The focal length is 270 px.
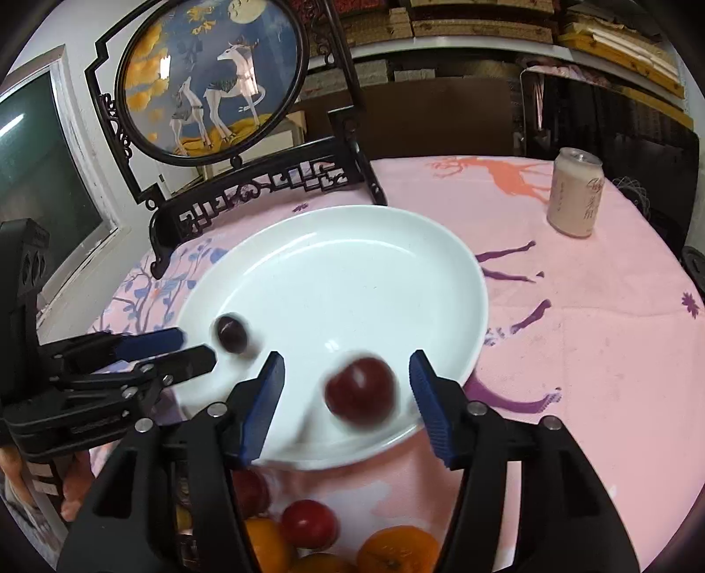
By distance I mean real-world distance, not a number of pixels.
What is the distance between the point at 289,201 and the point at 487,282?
33.9cm

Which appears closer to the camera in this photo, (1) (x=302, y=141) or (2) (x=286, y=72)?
(2) (x=286, y=72)

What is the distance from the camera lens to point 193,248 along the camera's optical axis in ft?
1.29

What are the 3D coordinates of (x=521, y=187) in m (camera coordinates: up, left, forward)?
(0.146, -0.251, 0.318)

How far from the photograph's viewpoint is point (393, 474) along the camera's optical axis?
127mm

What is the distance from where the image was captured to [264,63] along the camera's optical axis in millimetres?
266

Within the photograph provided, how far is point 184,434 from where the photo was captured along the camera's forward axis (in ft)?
0.21

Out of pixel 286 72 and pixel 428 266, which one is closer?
pixel 428 266

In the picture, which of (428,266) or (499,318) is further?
(428,266)

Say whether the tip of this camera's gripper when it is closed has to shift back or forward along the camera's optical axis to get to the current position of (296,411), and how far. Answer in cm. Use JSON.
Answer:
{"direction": "forward", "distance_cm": 3.4}

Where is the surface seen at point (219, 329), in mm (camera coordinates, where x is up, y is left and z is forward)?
(-31, 94, 180)

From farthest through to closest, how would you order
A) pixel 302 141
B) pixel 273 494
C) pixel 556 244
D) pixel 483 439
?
pixel 302 141, pixel 556 244, pixel 273 494, pixel 483 439

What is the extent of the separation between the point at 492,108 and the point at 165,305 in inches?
42.95

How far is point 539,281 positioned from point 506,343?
0.251 ft

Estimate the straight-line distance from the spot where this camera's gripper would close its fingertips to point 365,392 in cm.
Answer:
1.9

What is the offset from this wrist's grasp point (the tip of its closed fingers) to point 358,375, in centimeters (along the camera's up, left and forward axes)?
(-0.9, -0.4, 0.6)

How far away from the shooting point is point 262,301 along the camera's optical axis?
0.25 metres

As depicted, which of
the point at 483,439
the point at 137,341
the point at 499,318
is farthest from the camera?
the point at 499,318

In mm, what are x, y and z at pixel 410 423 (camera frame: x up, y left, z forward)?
(-66, -30, 119)

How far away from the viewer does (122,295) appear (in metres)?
0.36

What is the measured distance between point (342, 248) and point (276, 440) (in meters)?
0.19

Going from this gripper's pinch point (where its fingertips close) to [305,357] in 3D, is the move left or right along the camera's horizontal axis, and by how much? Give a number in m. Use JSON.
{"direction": "left", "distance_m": 0.033}

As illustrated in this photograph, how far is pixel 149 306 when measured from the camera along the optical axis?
0.32 metres

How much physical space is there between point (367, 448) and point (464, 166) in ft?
1.44

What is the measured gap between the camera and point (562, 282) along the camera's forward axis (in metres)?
0.19

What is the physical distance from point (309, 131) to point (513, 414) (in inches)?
46.34

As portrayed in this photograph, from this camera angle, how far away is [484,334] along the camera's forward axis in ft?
0.47
